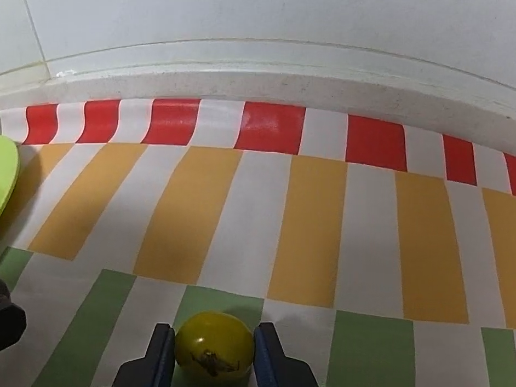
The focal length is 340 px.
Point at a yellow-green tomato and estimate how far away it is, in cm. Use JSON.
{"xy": [213, 344], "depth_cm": 11.2}
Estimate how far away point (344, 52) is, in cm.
19.4
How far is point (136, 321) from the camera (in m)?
0.148
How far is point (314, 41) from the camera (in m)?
0.195
